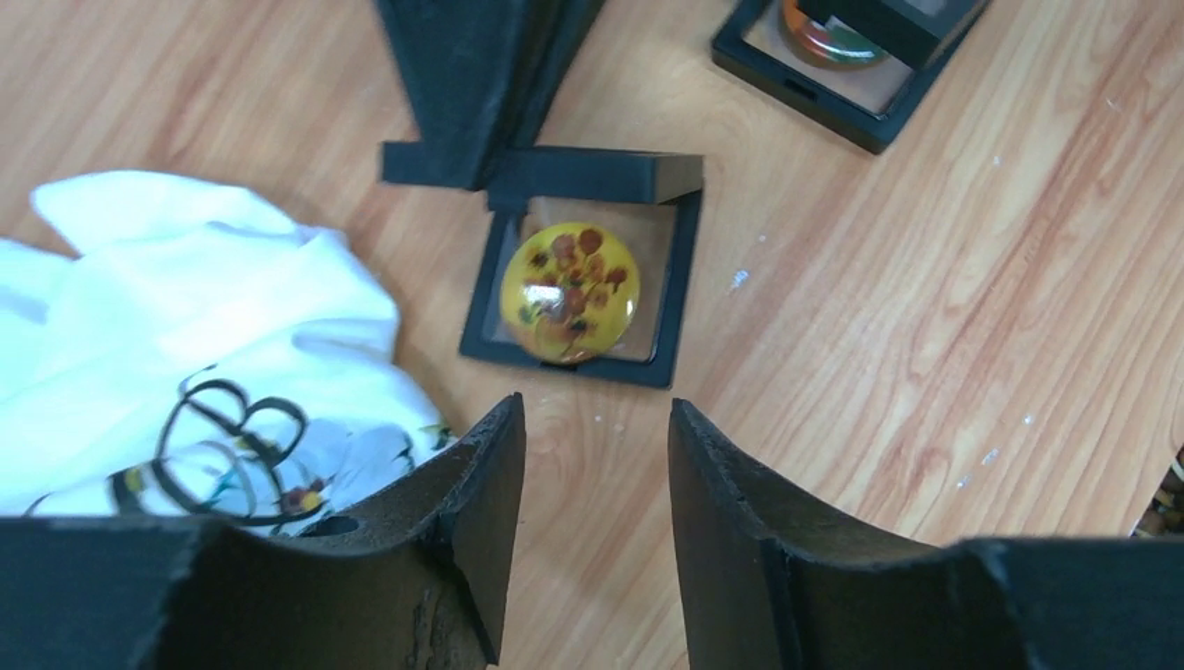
Input: From this photo, how wide is the thing at pixel [570, 293]? In inches, please. Leave out the unit.
Output: 1.5
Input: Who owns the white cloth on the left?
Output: I can't tell from the photo who owns it.
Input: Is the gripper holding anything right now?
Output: No, its two black jaws are open with nothing between them.
Input: Depth of the thing at pixel [182, 293] from the viewer? In inches, please. Leave out the unit.
Output: 7.7
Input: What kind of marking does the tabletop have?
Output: Streaky wood grain
